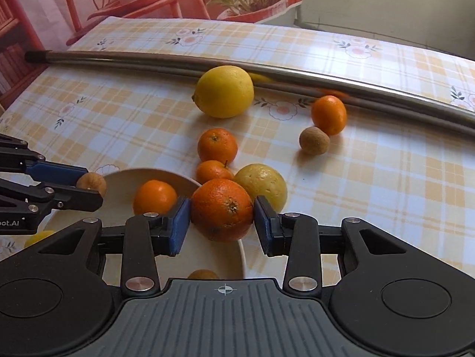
Prompt: Looking at the picture, what's the actual width of the big lemon at x=223, y=93 in millimetres?
Response: approximately 62 millimeters

Prompt: In this picture, how far from the camera is the large orange at x=221, y=205 in millimetres?
Response: approximately 132 millimeters

Prompt: What's the distance from my viewpoint to the cream plate in millimetres?
Response: approximately 196 millimeters

